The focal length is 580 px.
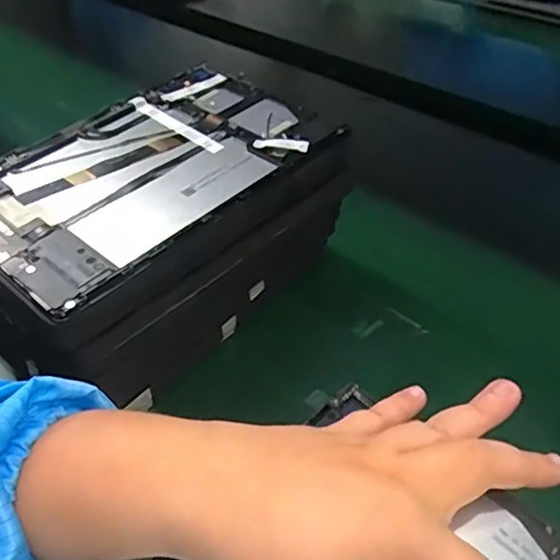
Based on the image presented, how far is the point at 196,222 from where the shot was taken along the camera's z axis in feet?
1.07

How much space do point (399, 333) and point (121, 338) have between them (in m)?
0.22

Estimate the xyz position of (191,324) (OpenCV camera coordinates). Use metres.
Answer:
(-0.057, 0.028, 0.364)

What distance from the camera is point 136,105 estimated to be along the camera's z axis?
0.42 meters

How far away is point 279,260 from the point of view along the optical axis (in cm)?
41.0

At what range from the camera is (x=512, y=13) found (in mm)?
924

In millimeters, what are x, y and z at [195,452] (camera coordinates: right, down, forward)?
(-31, 63, 209)

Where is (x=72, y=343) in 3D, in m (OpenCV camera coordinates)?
(-0.105, 0.032, 0.285)

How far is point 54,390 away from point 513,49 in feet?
4.50

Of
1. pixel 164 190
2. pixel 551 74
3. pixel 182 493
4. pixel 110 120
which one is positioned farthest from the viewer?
pixel 551 74

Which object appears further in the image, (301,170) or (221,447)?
(301,170)

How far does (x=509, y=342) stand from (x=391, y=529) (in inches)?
16.05

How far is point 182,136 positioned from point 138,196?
0.07 m

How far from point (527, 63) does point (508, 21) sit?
43.1cm

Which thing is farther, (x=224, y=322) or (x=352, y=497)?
(x=224, y=322)

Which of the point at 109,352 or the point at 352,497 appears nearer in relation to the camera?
the point at 352,497

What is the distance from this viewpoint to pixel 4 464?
0.686ft

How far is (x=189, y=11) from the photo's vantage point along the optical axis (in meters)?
1.05

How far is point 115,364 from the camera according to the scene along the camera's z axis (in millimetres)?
322

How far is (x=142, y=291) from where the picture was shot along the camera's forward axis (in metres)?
0.31

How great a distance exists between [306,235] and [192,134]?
10.6 cm

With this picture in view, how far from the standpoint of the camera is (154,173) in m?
0.36

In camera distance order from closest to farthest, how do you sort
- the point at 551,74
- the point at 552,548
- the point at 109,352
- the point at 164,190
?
the point at 552,548, the point at 109,352, the point at 164,190, the point at 551,74
